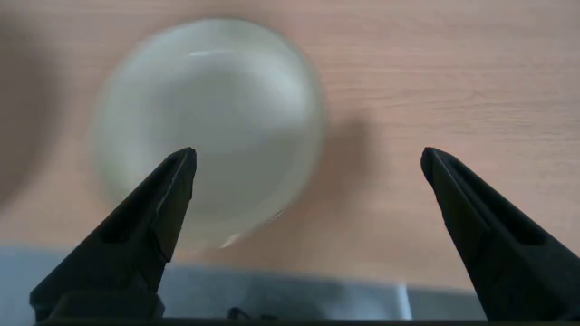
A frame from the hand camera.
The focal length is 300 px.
> Give me the depth of the spot at pixel [541, 110]. A rough figure will do.
17 cm
> Report the depth value at the bench at [453, 73]. A rough figure will do.
18 cm
> How far is the small bowl at [208, 127] from the spot at pixel [304, 98]? A rough figure will do.
6 cm
